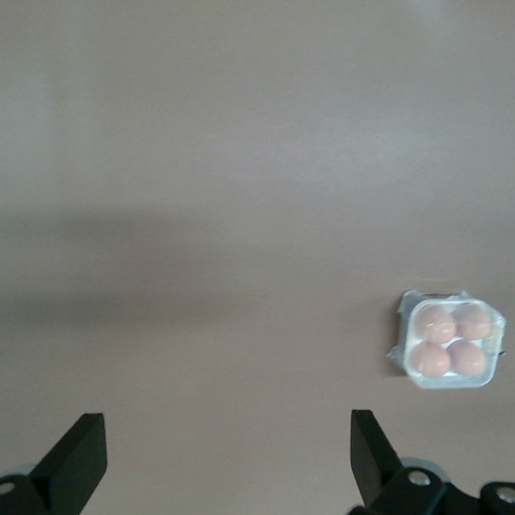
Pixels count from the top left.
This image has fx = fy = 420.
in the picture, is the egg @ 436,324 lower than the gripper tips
No.
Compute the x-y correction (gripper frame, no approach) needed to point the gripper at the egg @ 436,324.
Right by 211 mm; down by 34 mm.
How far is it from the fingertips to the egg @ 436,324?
Approx. 366 mm.
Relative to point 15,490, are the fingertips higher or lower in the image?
Higher.
